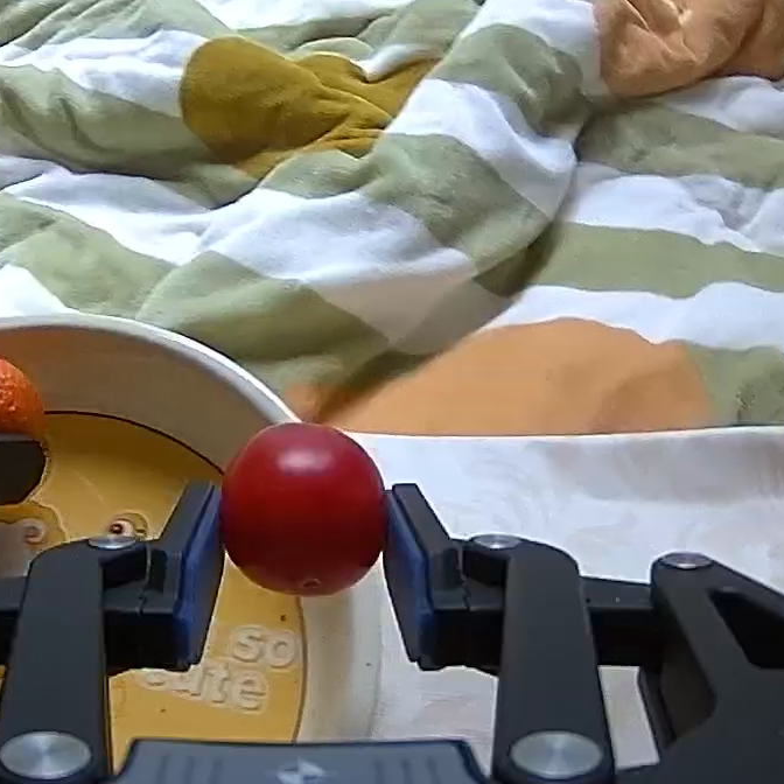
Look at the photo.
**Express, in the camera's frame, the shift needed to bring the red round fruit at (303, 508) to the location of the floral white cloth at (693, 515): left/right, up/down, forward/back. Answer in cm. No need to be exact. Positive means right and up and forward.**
+11, -3, +10

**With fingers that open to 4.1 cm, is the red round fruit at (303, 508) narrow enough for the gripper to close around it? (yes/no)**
yes

